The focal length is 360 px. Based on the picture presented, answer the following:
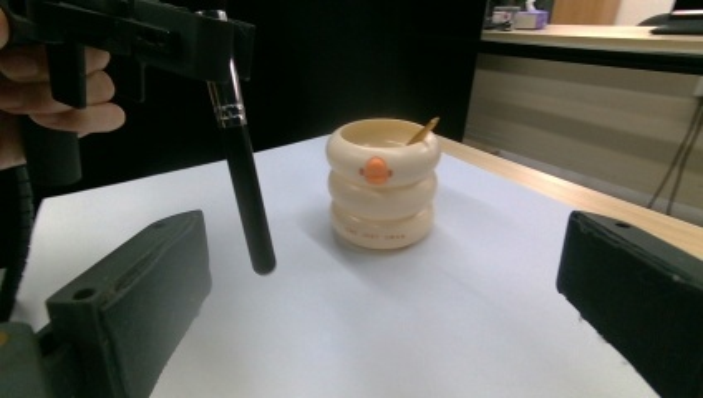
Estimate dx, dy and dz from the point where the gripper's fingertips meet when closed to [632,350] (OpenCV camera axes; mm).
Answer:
(47, 24, -42)

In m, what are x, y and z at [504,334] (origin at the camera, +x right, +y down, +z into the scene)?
(0.105, 0.093, 0.245)

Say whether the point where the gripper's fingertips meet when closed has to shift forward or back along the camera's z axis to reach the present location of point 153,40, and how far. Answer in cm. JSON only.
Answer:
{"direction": "forward", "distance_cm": 2.4}

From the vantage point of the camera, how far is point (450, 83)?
1312 millimetres

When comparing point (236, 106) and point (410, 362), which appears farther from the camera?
point (410, 362)

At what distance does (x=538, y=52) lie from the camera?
105.7 cm

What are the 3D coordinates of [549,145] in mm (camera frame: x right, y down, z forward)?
(800, -215, 1446)

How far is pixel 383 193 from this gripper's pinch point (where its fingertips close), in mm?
186

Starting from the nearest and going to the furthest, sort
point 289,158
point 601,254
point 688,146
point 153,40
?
point 601,254
point 153,40
point 289,158
point 688,146

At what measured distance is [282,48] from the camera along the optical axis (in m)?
0.838

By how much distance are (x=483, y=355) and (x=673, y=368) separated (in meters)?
0.184

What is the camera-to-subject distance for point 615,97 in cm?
121.9

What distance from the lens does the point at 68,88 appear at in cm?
15.4

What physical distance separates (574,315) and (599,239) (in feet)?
0.731

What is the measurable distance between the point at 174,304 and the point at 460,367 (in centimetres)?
20.2

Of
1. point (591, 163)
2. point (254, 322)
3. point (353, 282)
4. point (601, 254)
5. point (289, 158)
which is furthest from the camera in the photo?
point (591, 163)

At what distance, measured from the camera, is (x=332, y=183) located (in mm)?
327

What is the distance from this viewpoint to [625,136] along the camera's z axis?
123.0 centimetres

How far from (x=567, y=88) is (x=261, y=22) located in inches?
44.94

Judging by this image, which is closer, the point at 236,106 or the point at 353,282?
the point at 236,106

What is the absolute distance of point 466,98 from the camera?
4.650 feet

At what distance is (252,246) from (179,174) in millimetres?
384

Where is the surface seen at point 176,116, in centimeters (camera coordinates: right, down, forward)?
(-37.3, -17.4, 76.6)

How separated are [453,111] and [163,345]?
143.9 centimetres

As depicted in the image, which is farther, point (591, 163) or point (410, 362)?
point (591, 163)

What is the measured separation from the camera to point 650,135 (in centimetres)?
117.4

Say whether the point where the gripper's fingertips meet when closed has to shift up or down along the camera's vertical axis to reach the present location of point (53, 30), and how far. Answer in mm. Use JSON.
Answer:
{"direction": "up", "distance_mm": 67}
